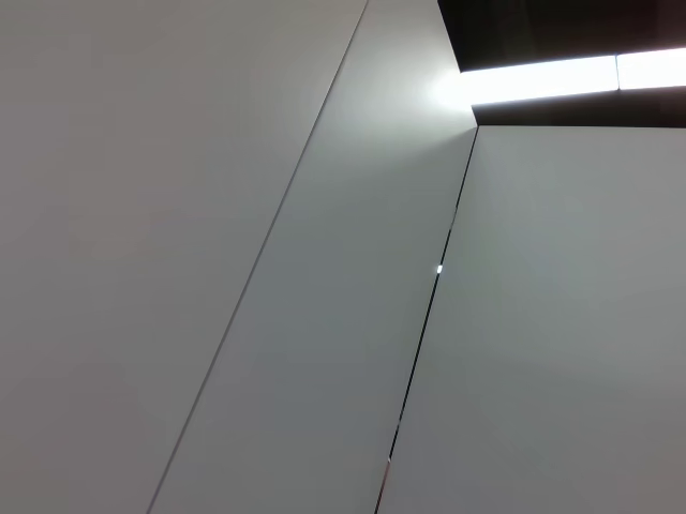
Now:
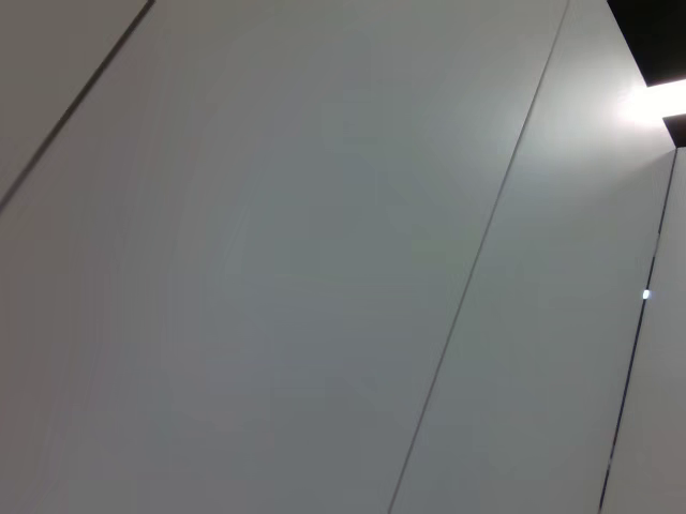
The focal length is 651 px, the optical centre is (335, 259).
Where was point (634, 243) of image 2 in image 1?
[432, 217]
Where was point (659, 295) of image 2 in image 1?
[449, 270]
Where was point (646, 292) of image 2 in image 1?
[440, 267]
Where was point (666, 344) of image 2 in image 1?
[454, 317]
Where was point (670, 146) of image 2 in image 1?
[473, 123]
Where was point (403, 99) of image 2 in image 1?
[193, 21]
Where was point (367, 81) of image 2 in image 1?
out of view
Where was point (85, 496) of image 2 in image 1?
out of view
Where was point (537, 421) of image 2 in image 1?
[326, 396]
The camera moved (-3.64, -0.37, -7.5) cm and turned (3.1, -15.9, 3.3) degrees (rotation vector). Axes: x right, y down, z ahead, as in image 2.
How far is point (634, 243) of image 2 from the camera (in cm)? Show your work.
In image 1: (432, 217)
Lens distortion: small
Corrected for the turn = (432, 217) rotated by (-3.1, 15.9, -3.3) degrees = (628, 239)
Disparity in x = 628 - 634 = -6 px, too small to triangulate
Depth ≈ 93.2 cm
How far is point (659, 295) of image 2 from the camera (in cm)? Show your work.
In image 1: (449, 270)
Lens distortion: small
Corrected for the turn = (449, 270) rotated by (-3.1, 15.9, -3.3) degrees = (652, 295)
Disparity in x = 652 - 659 = -7 px, too small to triangulate
Depth ≈ 95.6 cm
